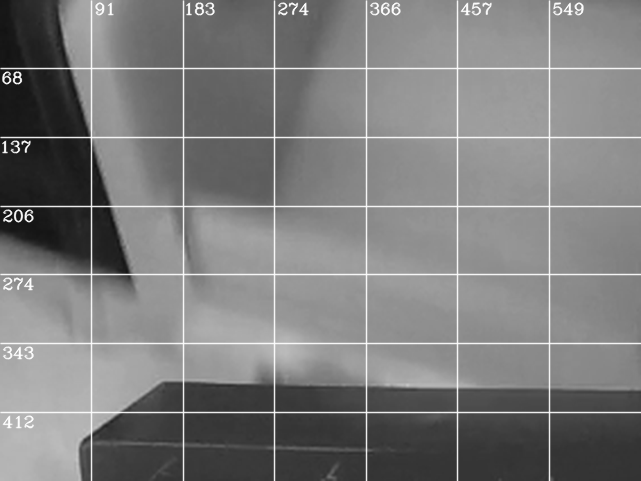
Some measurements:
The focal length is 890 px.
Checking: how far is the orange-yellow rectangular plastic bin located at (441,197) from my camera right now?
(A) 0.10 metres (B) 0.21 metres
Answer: (B) 0.21 metres
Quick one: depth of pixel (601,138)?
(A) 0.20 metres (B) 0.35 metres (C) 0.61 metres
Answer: (A) 0.20 metres
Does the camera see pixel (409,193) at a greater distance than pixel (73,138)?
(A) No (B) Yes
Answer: (B) Yes
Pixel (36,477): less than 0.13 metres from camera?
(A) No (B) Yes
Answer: (A) No
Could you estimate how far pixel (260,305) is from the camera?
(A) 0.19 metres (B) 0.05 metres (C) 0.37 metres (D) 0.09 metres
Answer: (A) 0.19 metres
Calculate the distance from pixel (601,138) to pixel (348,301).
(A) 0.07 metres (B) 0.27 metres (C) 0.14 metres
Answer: (A) 0.07 metres
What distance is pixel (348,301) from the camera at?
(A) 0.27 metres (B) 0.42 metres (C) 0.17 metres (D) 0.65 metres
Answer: (C) 0.17 metres
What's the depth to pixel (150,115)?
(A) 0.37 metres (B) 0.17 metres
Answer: (B) 0.17 metres
